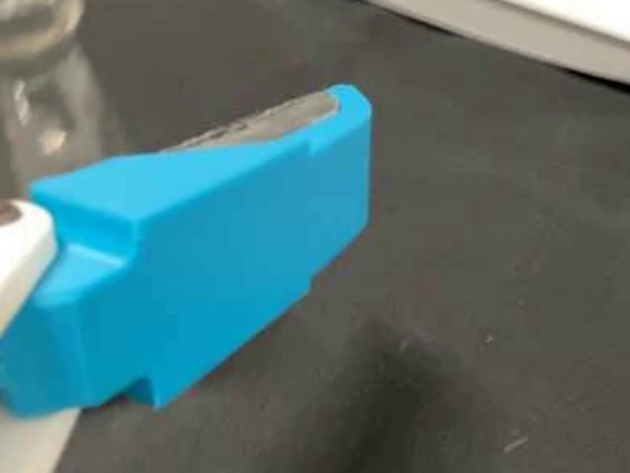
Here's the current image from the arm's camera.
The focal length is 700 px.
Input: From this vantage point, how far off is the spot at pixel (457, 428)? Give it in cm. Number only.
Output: 22.0
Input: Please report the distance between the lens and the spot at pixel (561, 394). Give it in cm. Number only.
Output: 23.3
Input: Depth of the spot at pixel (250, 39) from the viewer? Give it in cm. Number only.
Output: 35.8
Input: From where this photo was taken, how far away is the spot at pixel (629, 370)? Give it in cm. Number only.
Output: 24.2
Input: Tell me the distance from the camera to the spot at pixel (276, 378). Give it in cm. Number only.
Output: 22.5
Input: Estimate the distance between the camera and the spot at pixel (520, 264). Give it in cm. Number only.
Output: 27.1
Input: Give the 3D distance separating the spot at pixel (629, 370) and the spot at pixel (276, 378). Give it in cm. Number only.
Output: 12.2
